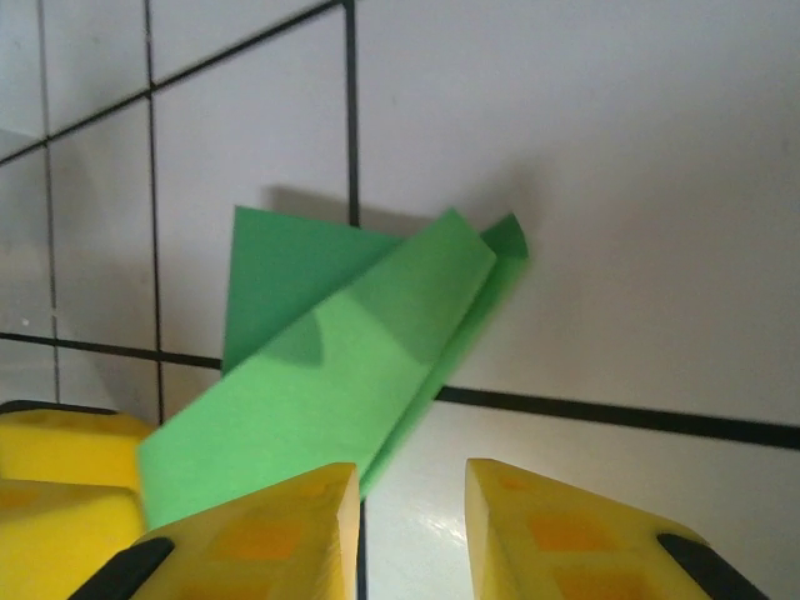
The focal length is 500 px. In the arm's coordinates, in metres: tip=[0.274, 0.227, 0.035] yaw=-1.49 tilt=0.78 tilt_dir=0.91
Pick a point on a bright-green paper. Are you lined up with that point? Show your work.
Bright-green paper: at (340, 384)
Where the gripper would land if lowered vertically: (468, 459)
Gap right in the picture ≈ -0.026 m
Gap up in the picture ≈ 0.017 m
Picture right, in the arm's axes = (cos(yaw), sin(yaw)) = (cos(-1.49), sin(-1.49)) = (0.081, -0.997)
Picture up, in the arm's axes = (-sin(yaw), cos(yaw)) = (0.997, 0.081)
Move = gap right × picture right + gap up × picture up = -0.026 × (0.081, -0.997) + 0.017 × (0.997, 0.081) = (0.015, 0.027) m
Target = tip + move = (0.274, 0.227) + (0.015, 0.027) = (0.289, 0.254) m
Length of the move = √(0.015² + 0.027²) = 0.031 m
Lined up (within 0.02 m)? 0.031 ≥ 0.02, so no
